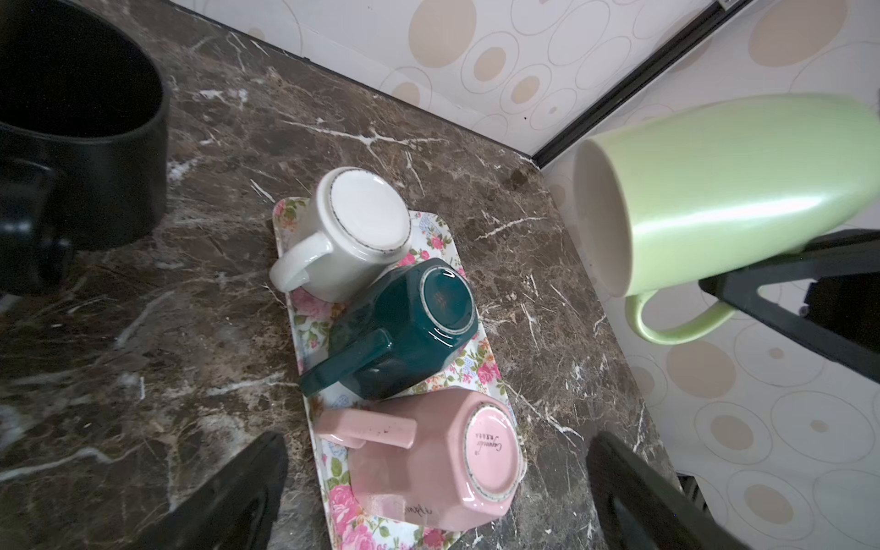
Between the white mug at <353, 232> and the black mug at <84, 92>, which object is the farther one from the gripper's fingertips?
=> black mug
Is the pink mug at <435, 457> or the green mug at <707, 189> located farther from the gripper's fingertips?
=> green mug
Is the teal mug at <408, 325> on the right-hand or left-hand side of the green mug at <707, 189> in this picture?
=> left
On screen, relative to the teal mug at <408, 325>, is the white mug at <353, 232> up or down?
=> up
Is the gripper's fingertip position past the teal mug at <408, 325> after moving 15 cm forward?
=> Yes
